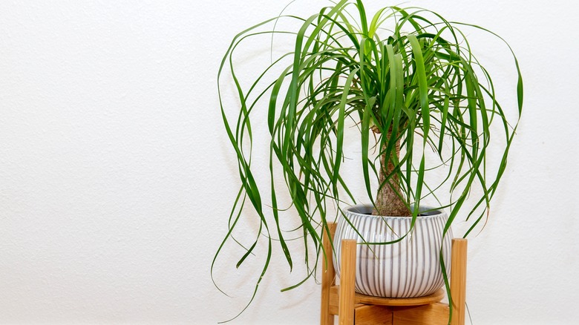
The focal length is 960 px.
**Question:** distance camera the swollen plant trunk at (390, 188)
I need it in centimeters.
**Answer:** The swollen plant trunk at (390, 188) sits about 175.1 centimeters away.

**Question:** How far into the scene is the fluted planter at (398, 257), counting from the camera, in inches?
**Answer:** 66.0 inches, roughly.

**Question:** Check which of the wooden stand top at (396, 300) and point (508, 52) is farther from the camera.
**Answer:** Point (508, 52) is deeper.

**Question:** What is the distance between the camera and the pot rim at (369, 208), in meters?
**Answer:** I'd say 1.823 meters.

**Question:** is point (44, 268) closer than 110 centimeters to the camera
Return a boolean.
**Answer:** false

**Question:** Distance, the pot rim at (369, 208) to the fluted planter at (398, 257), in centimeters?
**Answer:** Somewhere around 17.1 centimeters.

